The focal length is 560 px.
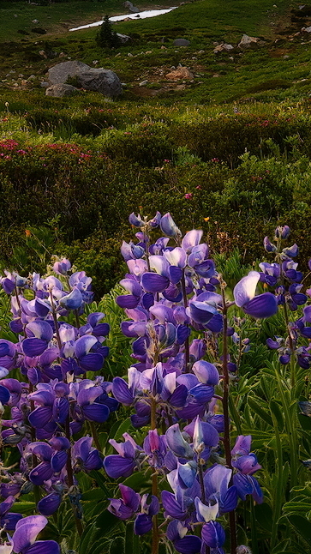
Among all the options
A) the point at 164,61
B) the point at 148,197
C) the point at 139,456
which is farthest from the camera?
the point at 164,61

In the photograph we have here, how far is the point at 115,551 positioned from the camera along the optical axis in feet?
5.66

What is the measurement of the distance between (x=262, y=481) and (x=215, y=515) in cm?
99

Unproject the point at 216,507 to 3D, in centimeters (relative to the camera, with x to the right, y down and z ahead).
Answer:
(11, 42, 111)

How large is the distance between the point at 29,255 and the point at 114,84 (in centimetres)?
1956

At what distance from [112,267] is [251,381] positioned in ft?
8.73

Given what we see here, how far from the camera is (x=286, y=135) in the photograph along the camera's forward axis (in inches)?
378

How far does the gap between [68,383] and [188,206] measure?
505 centimetres

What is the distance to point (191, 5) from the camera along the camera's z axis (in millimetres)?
47526

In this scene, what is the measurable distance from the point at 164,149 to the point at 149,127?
2118 millimetres

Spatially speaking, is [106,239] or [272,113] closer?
[106,239]

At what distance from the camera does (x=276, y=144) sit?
30.3 ft

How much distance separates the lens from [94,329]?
6.08ft

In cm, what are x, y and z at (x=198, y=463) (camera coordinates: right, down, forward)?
(8, 36, 116)

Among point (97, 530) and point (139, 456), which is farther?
point (97, 530)

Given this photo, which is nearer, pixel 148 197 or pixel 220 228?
pixel 220 228

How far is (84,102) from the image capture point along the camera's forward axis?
58.0ft

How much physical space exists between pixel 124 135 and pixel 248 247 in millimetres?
5836

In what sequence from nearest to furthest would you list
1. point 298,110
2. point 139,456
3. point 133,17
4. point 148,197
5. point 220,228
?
point 139,456
point 220,228
point 148,197
point 298,110
point 133,17

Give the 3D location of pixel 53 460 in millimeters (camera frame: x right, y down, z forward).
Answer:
(-266, 472, 1558)

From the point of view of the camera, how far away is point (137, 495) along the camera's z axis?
1.44 meters

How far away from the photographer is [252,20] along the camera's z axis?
1631 inches

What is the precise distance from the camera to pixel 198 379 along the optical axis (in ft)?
4.66
